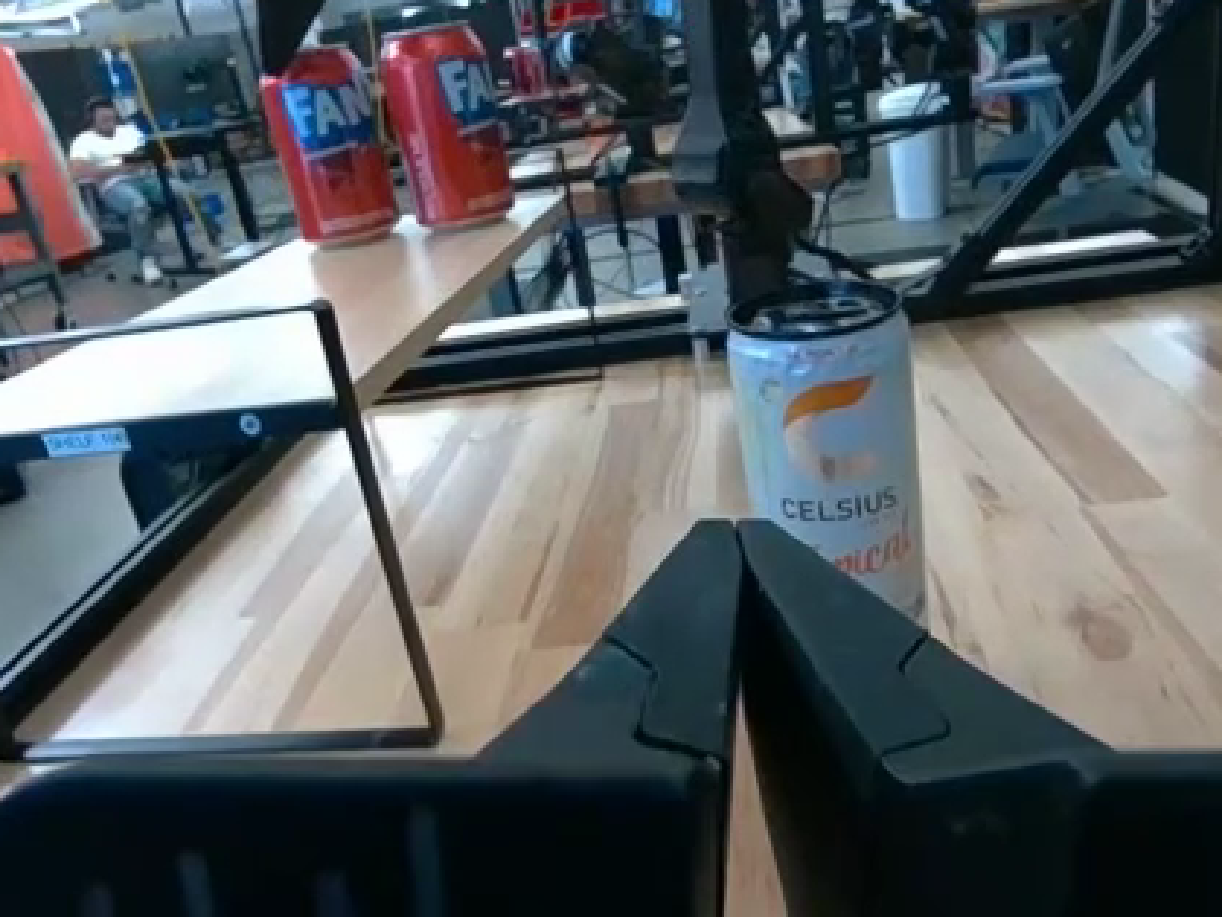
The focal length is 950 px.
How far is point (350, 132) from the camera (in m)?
0.601
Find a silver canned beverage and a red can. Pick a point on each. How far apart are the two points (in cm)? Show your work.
Silver canned beverage: at (819, 336), depth ≈ 27.9 cm
Red can: at (437, 82), depth ≈ 57.8 cm
Gap across the image ≈ 25.3 cm
Depth gap = 57.8 - 27.9 = 29.9 cm
Total distance = sqrt(gap across the image^2 + depth gap^2) = sqrt(25.3^2 + 29.9^2) = 39.2 cm
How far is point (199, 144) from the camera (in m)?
4.050
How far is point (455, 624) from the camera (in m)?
0.452
